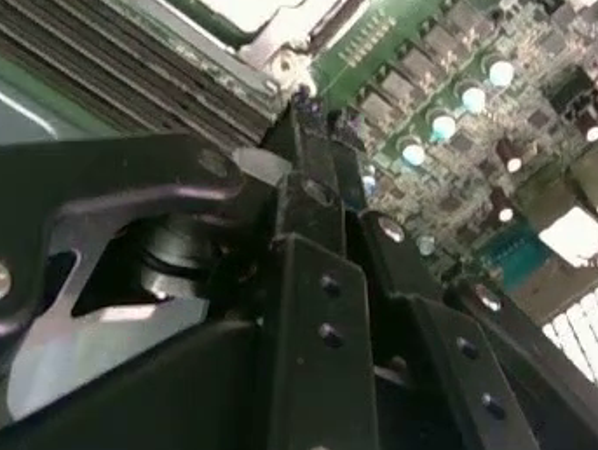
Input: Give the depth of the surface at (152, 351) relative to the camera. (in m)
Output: Looks like 0.078 m.
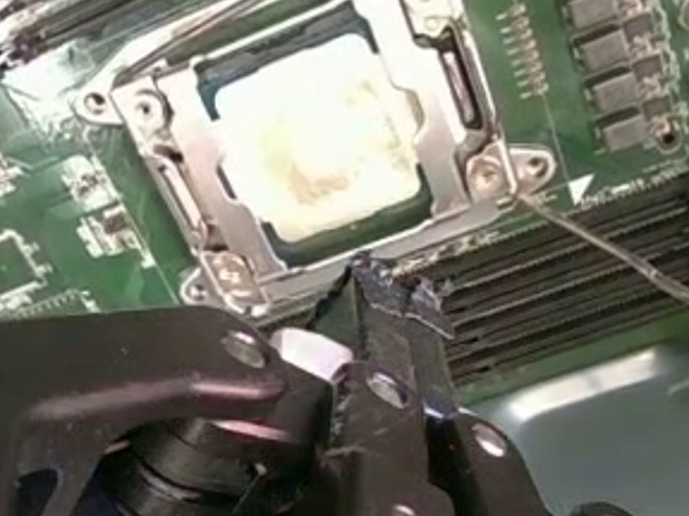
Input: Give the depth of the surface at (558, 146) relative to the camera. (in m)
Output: Looks like 0.240 m.
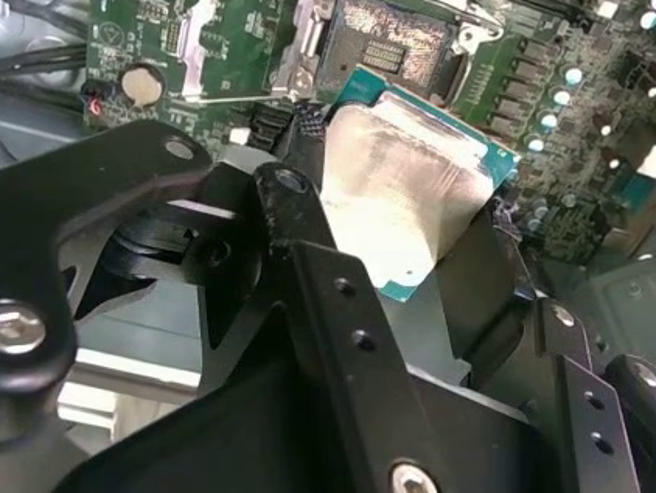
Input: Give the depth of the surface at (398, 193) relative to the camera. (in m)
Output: Looks like 0.146 m.
